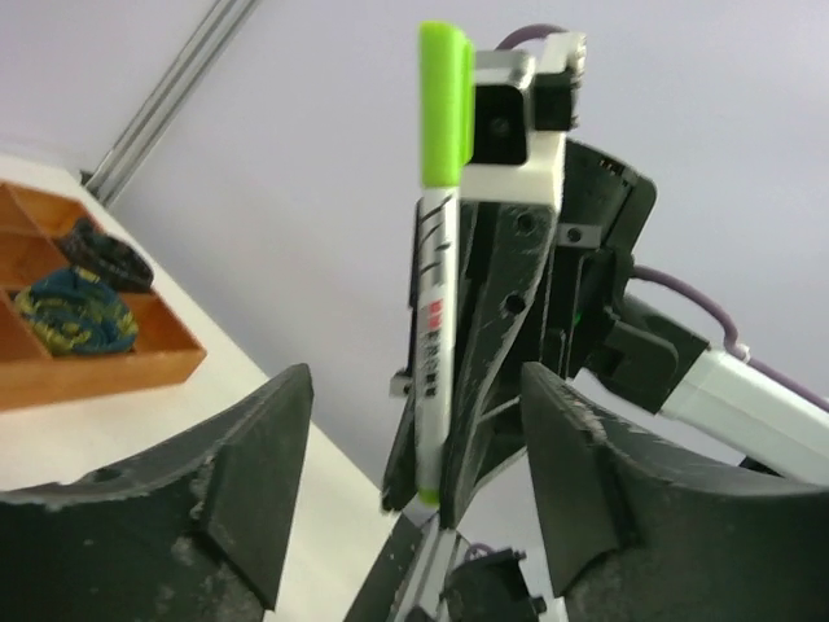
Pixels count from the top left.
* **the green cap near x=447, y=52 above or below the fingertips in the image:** above
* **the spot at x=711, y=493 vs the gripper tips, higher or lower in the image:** lower
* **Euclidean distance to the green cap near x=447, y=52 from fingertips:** 8.8 centimetres
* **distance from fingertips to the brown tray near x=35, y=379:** 36.2 centimetres
